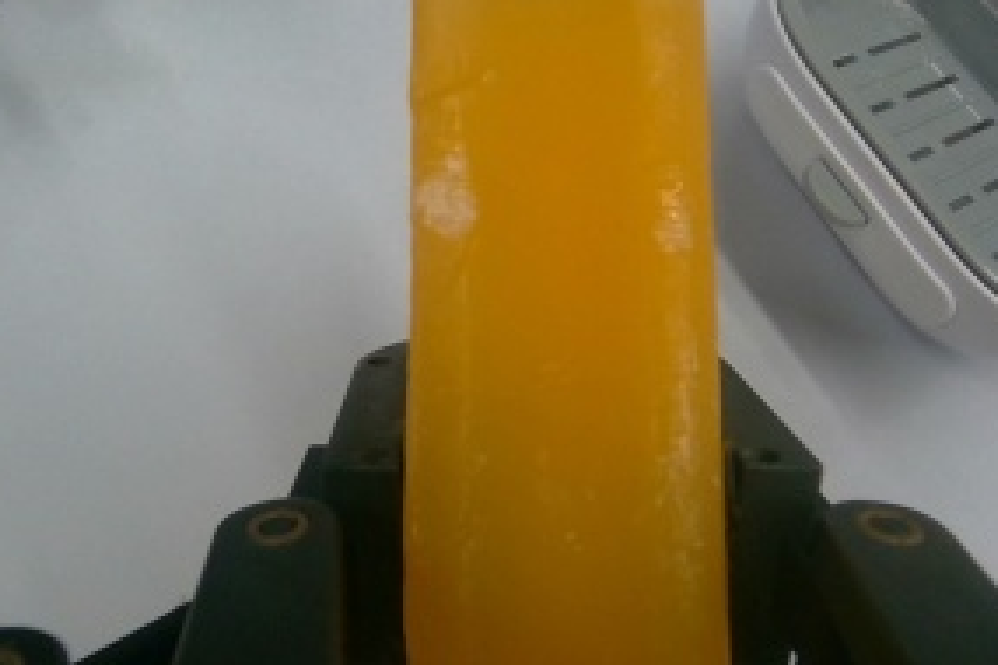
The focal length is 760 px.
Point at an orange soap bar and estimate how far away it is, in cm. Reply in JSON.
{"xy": [562, 344], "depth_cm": 7.3}
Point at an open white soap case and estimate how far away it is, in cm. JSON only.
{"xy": [982, 152], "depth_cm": 20.7}
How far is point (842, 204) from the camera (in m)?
0.185
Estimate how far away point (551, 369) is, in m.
0.072
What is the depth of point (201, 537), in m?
0.206
